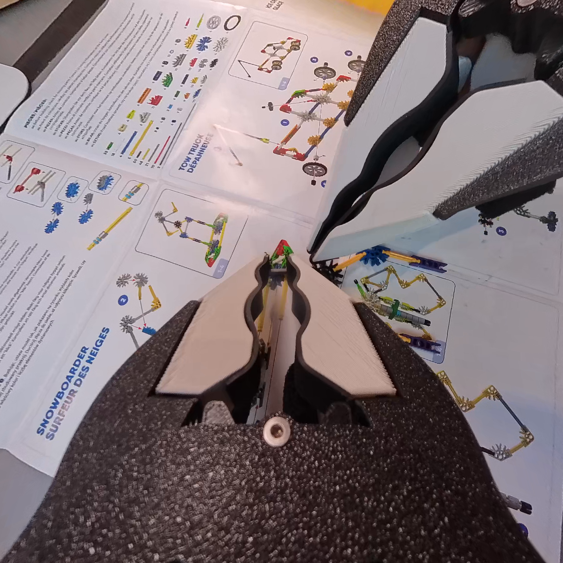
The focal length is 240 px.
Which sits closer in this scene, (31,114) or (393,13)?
(393,13)

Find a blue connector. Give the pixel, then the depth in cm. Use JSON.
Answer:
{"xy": [376, 254], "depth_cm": 16.1}

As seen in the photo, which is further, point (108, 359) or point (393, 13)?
point (108, 359)

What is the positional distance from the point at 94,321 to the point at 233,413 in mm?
105

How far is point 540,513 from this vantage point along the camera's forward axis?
12.1cm

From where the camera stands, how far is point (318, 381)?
6.8cm

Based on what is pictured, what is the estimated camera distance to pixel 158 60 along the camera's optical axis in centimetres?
21.2

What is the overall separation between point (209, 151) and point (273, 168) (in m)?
0.053

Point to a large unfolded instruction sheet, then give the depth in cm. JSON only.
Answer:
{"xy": [274, 195], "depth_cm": 17.4}

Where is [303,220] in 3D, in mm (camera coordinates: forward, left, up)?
(168, -16, 43)

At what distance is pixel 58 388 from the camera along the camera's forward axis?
0.457ft

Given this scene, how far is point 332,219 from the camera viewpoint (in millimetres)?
122

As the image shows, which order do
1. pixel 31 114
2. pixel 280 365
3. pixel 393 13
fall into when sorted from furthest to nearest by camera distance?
pixel 31 114 → pixel 280 365 → pixel 393 13

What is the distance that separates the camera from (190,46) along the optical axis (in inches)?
8.47

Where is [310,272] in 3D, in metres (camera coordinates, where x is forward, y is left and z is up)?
(0.116, -0.014, 0.004)

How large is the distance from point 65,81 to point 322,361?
310 millimetres

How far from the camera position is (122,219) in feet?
0.555

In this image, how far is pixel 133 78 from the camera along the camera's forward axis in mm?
206

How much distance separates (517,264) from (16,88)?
41.4 cm
